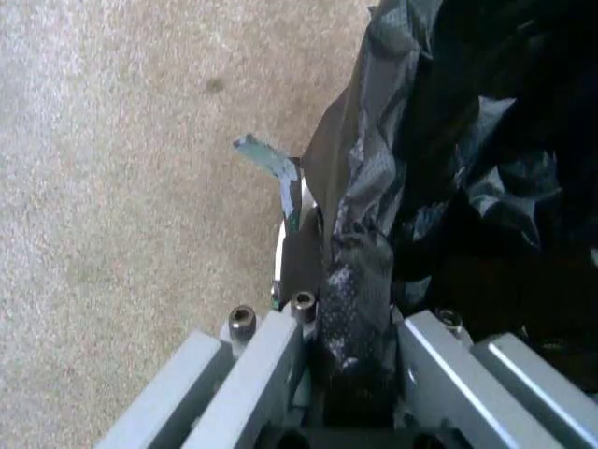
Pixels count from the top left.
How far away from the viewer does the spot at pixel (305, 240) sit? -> Around 5.0 in
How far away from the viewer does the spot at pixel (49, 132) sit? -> Around 11.1 in
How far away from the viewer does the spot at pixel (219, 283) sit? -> Around 13.0 in
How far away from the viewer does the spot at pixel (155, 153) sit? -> Around 12.1 in
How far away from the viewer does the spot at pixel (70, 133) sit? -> Around 11.2 in
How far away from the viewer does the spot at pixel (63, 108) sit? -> Around 11.2 in
